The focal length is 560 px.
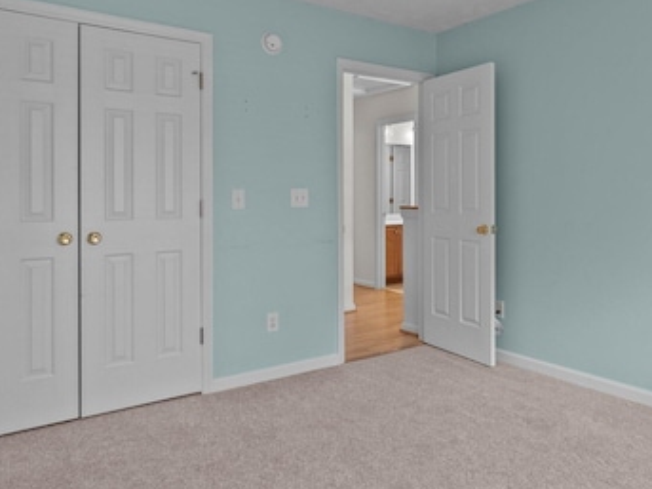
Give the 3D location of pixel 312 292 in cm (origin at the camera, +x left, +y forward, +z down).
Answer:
(6, 385, 31)

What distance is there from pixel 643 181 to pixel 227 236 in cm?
245

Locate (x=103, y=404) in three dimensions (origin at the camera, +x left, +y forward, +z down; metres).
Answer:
(1.14, 3.25, 0.83)

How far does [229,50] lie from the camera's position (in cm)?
344

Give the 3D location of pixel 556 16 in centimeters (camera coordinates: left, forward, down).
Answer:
(-147, 329, -146)

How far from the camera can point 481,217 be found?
364cm

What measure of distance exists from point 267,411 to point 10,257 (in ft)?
4.84

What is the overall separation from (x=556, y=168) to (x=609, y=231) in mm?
549

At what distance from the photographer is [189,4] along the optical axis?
3311 mm

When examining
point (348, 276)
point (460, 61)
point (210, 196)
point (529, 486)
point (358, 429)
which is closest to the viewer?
point (529, 486)

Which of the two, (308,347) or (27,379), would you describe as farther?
(308,347)

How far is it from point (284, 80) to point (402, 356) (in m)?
2.08

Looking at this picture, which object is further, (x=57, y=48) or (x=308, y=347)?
(x=308, y=347)

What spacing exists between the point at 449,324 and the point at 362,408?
1.18m

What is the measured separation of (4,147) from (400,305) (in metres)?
3.99

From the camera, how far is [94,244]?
10.3 feet

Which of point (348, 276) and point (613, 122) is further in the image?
point (348, 276)

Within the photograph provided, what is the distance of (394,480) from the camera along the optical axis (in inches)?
91.4

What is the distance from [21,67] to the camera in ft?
9.60

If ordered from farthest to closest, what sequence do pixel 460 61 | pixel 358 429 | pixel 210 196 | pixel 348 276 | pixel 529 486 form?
1. pixel 348 276
2. pixel 460 61
3. pixel 210 196
4. pixel 358 429
5. pixel 529 486

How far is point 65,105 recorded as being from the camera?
9.94ft

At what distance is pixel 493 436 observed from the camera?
2654 mm

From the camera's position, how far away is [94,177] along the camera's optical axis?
3.13 m
